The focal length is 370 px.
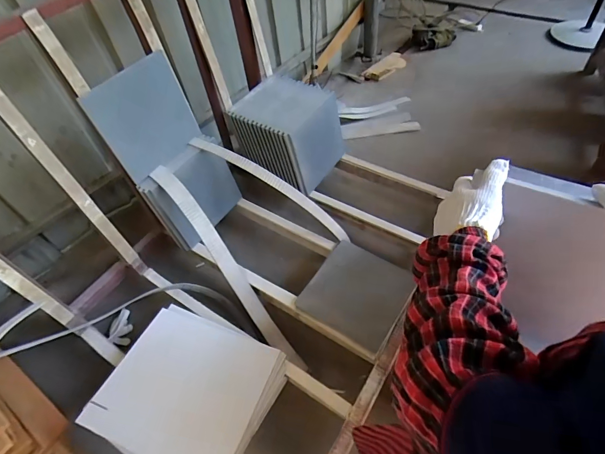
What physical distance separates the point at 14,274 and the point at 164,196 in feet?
1.481

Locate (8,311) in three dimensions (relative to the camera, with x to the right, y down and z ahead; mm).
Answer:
(-1256, 360, 1592)

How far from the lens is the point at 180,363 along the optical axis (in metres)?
1.037

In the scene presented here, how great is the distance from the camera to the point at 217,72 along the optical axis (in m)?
1.417

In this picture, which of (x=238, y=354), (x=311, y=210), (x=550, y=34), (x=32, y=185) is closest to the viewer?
(x=238, y=354)

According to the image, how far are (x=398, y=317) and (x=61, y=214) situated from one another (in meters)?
1.442

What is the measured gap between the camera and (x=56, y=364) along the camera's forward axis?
3.956 feet

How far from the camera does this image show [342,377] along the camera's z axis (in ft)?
3.953

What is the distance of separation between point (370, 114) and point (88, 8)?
137.3 cm

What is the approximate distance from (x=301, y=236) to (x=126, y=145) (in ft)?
2.204

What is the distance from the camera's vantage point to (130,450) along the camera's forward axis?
0.924m

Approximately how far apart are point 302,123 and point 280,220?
452mm

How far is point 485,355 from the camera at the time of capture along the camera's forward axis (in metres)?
0.261

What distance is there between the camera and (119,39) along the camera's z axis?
4.874 feet

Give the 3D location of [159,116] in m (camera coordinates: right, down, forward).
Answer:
(-0.471, -0.363, 1.208)

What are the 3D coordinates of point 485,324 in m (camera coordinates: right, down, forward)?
(0.156, 0.083, 0.311)

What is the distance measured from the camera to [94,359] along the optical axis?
1280 mm

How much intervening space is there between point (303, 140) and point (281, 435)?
3.985 ft

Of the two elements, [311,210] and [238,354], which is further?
[311,210]

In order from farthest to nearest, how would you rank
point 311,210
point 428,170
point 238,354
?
point 428,170 > point 311,210 > point 238,354

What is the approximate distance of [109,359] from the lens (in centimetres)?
122.1

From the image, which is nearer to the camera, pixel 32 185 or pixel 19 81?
pixel 19 81

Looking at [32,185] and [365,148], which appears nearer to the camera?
[32,185]
